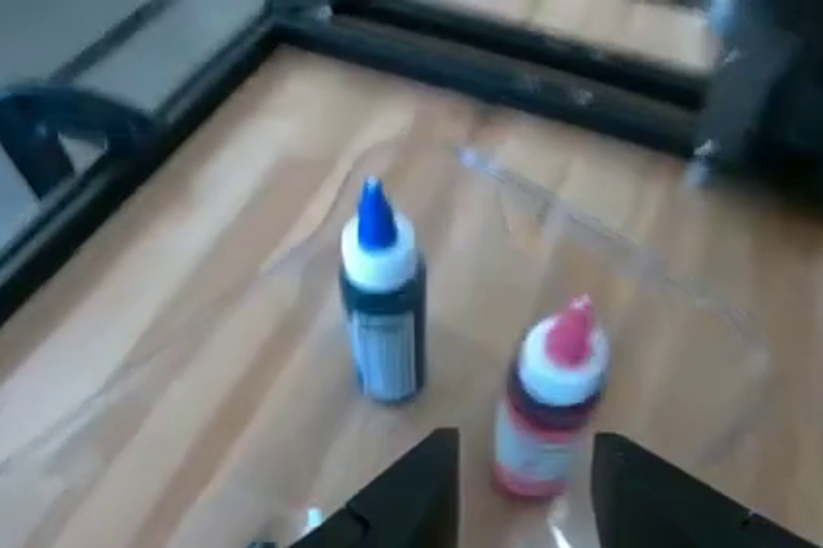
Prompt: Tell me the width of the white cap at (564, 351) in the real world. (in cm) Tell me briefly.
Response: 3 centimeters, roughly.

Prompt: Tell me the width of the bottle at (384, 264) in the real world. (in cm) Tell me briefly.
Response: 3 centimeters, roughly.

